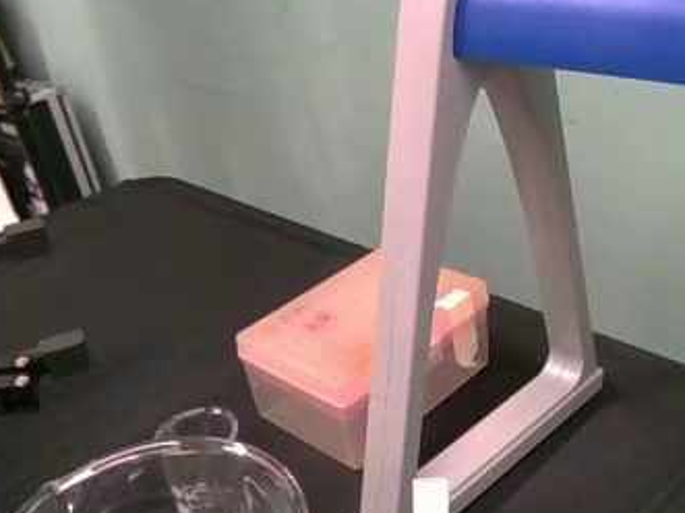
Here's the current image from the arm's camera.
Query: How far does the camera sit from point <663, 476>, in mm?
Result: 366 millimetres.
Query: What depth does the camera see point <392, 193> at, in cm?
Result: 30.6 centimetres.
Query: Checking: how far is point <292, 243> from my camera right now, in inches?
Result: 25.2 inches.
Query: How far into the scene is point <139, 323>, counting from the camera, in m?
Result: 0.564 metres.
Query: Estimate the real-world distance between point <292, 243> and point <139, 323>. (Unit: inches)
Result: 5.4 inches.
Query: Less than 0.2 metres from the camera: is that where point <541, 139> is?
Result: No.
